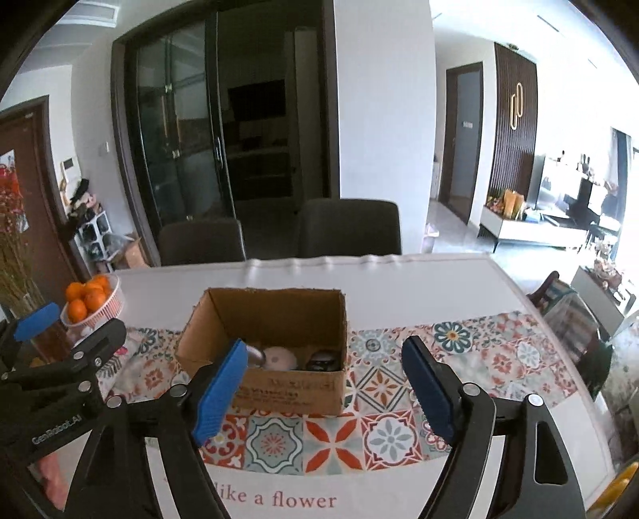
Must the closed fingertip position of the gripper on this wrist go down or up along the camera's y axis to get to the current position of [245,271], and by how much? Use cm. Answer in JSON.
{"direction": "up", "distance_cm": 4.6}

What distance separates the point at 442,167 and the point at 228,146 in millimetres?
3205

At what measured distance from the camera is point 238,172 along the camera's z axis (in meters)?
3.142

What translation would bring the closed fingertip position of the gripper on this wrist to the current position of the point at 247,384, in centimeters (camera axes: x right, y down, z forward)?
(-10.3, 11.1, 16.9)

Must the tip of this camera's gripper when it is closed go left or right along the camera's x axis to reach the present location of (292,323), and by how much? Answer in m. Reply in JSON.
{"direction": "left", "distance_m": 0.056}

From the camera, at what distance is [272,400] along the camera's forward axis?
1.068ft

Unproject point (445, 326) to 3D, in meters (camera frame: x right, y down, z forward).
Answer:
(0.278, 0.117, 0.504)

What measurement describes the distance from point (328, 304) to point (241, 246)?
1.637 ft

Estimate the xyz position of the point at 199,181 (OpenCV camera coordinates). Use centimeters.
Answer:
(-87.3, -65.5, 148.7)

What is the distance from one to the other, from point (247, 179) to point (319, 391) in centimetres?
346.5

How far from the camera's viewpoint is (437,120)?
2817 mm

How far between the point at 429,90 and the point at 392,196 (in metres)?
0.764

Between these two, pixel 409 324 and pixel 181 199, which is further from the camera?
pixel 181 199

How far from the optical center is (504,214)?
2008 millimetres

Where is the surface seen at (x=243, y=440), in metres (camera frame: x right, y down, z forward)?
(-0.130, 0.268, 0.318)

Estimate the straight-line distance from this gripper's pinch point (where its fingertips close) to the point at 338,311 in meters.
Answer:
0.275

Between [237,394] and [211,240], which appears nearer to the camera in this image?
[237,394]

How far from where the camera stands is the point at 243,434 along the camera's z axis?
0.327 meters

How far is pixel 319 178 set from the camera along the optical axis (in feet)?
5.288

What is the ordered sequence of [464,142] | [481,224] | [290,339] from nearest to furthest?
[290,339] → [481,224] → [464,142]

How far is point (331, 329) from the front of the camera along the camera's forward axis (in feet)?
1.416

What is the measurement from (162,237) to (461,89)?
3.902 metres

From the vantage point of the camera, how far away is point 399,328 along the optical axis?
512mm

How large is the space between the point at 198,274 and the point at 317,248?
43.3 cm

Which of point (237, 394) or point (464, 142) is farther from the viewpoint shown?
point (464, 142)

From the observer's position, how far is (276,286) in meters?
0.650

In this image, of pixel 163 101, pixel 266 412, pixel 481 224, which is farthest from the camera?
pixel 481 224
